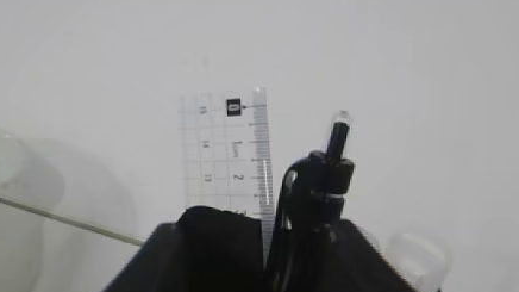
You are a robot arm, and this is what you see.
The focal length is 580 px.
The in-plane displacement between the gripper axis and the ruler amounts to 0.1 centimetres to the left and 0.2 centimetres up.
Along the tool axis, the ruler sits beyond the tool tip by 4.7 centimetres.
